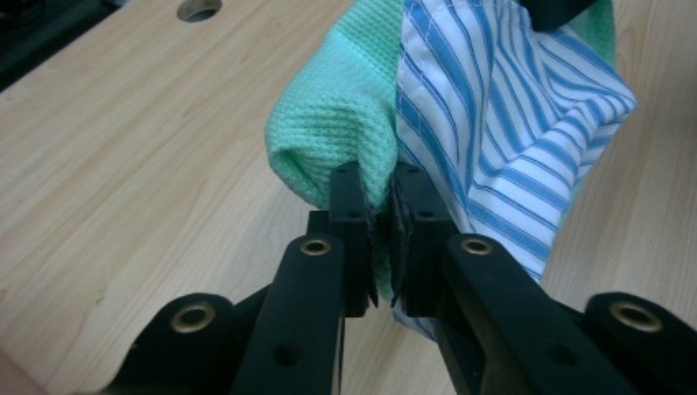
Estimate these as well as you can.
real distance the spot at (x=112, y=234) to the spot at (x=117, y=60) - 0.199 meters
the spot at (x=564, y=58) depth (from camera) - 0.143 meters
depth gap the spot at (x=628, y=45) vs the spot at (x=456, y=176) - 0.205 meters
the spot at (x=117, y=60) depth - 0.351 meters
